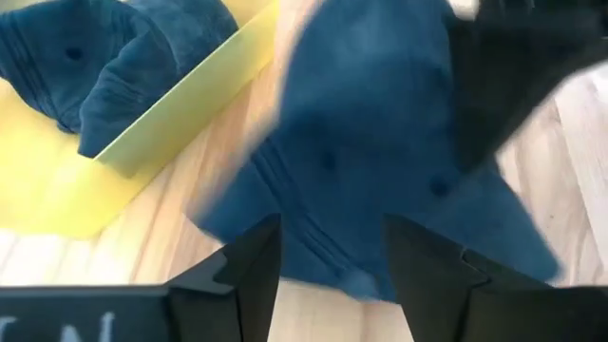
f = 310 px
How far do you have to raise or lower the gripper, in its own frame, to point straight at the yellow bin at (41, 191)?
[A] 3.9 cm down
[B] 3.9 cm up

A

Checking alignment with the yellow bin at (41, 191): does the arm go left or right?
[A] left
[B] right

A

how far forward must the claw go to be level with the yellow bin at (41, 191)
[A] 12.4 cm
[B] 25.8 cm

A

